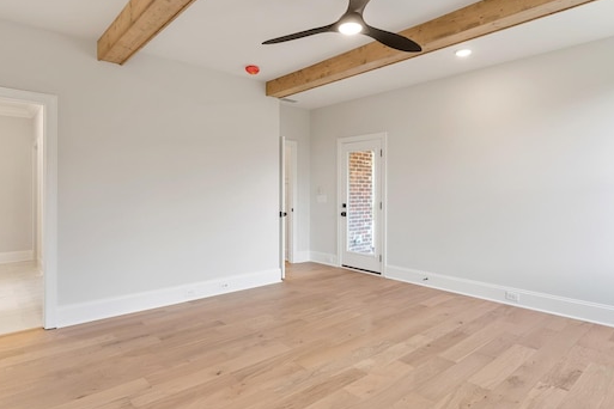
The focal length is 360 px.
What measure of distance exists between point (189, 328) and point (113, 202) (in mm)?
1579

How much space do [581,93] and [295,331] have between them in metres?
3.82

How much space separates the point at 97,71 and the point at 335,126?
370 cm

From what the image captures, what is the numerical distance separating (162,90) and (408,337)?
149 inches

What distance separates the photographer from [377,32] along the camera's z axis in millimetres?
2536

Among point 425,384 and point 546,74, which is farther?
point 546,74

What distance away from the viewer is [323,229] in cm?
662

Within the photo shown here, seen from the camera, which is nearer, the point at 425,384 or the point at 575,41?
the point at 425,384

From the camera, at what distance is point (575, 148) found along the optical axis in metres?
3.76

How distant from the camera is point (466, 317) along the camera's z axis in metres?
3.84

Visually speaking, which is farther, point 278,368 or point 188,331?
point 188,331

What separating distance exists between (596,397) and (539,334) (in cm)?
106

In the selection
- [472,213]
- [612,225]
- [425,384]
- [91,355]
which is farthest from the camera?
[472,213]

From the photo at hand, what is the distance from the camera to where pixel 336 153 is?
248 inches

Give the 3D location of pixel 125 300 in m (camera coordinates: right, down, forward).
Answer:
(-1.99, 1.05, 3.97)

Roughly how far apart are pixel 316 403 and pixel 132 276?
2676 mm

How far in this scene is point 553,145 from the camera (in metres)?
3.90

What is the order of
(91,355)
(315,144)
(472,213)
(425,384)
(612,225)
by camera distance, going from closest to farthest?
1. (425,384)
2. (91,355)
3. (612,225)
4. (472,213)
5. (315,144)

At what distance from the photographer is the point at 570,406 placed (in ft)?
7.47

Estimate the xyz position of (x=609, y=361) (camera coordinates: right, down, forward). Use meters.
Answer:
(2.41, 1.25, 2.84)

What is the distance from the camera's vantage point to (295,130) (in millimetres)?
6617

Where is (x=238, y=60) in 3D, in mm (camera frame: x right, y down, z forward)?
(-805, -1707, 4238)

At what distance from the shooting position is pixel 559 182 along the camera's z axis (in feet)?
12.7
